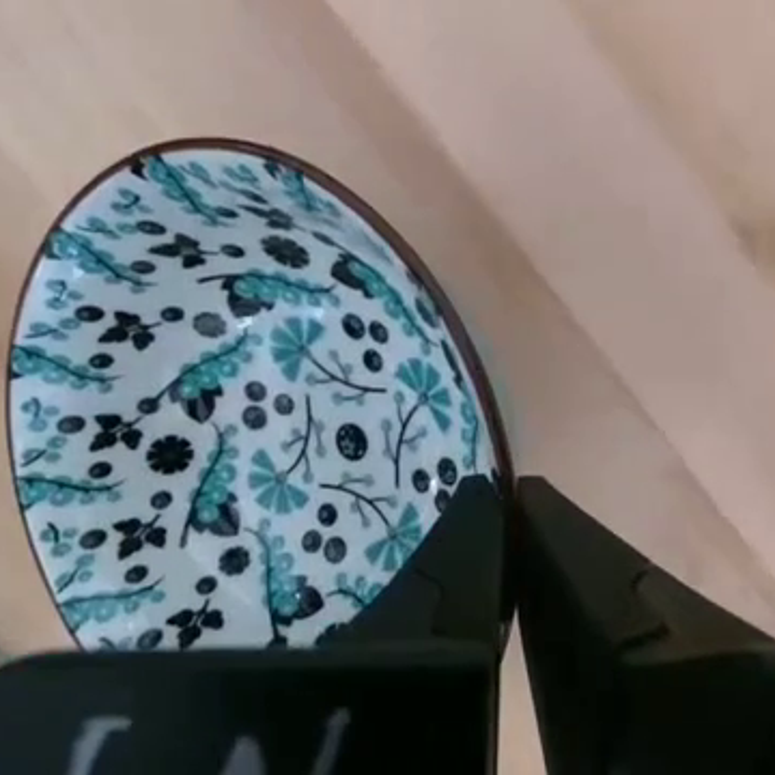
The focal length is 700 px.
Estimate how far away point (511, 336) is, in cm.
19.3
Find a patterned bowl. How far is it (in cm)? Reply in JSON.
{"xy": [252, 399], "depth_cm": 16.7}
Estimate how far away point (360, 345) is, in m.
0.157
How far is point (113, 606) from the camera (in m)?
0.153
